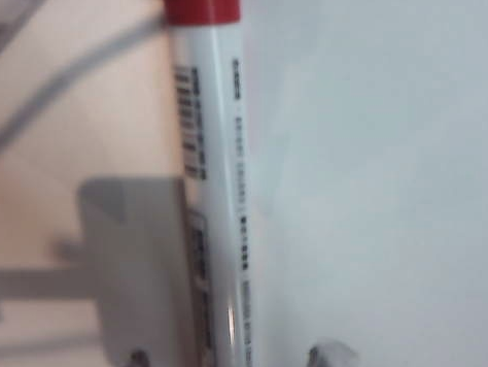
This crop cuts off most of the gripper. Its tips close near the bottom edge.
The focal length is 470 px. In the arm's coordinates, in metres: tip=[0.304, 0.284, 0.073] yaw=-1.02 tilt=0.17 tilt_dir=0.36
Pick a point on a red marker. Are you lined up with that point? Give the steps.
Red marker: pixel (217, 182)
Going straight down, the gripper lands at: (237, 279)
Gap right in the image ≈ -0.005 m
Gap up in the image ≈ 0.026 m
Image right, in the arm's axes = (cos(yaw), sin(yaw)) = (cos(-1.02), sin(-1.02)) = (0.523, -0.852)
Image up, in the arm's axes = (-sin(yaw), cos(yaw)) = (0.852, 0.523)
Move = gap right · image right + gap up · image up = -0.005 · (0.523, -0.852) + 0.026 · (0.852, 0.523) = (0.020, 0.018) m
Goal = tip + move = (0.304, 0.284) + (0.020, 0.018) = (0.324, 0.302) m
Distance to move = √(0.020² + 0.018²) = 0.027 m
Lined up (within 0.02 m)? 0.027 ≥ 0.02, so no
